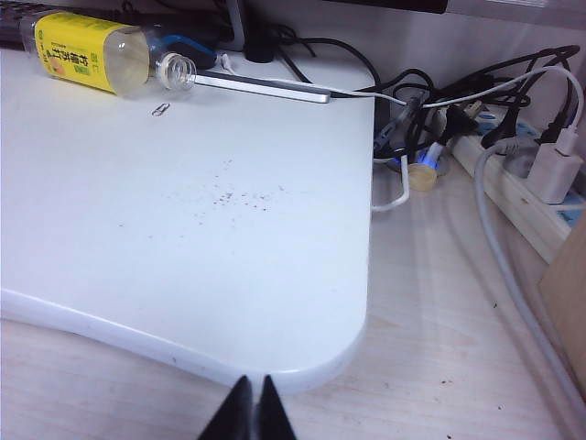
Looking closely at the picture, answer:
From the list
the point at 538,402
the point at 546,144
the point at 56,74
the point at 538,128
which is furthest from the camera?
the point at 538,128

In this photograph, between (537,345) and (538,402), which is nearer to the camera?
(538,402)

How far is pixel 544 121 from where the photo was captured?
498 mm

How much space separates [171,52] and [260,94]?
93 mm

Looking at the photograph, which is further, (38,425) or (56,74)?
(56,74)

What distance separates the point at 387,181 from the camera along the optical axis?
424mm

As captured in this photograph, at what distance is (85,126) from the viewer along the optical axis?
1.129 ft

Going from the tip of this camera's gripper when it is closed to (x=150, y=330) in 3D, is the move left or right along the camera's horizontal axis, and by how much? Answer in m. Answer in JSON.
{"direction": "left", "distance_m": 0.059}

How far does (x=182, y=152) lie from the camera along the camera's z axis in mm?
324

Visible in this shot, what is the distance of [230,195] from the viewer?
282 mm

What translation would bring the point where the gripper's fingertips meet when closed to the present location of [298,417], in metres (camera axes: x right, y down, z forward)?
(0.009, 0.070, 0.129)

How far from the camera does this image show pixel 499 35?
507mm

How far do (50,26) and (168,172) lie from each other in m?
0.213

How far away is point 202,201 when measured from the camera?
0.900 ft

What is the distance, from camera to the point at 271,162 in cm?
32.2

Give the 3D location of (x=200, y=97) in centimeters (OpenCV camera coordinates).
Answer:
(-9.6, -11.9, 41.2)

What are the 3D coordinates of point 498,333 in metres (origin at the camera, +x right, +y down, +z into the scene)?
(0.135, 0.077, 0.282)

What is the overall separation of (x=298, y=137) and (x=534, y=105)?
32.7 cm

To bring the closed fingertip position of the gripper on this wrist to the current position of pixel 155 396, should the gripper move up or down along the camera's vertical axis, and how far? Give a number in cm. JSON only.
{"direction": "down", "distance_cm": 5.9}

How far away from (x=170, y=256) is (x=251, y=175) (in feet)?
0.320

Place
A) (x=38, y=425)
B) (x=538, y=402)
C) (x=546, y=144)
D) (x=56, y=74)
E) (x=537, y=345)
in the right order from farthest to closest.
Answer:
1. (x=56, y=74)
2. (x=546, y=144)
3. (x=537, y=345)
4. (x=538, y=402)
5. (x=38, y=425)

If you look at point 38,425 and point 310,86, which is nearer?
point 38,425

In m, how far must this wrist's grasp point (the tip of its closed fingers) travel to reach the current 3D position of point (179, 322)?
0.111

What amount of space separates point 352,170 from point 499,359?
0.533 ft

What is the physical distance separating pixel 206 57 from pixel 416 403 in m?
0.401

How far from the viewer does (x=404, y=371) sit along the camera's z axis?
0.828 ft

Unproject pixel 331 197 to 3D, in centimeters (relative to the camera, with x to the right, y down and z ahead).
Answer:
(2.3, -1.5, 29.0)
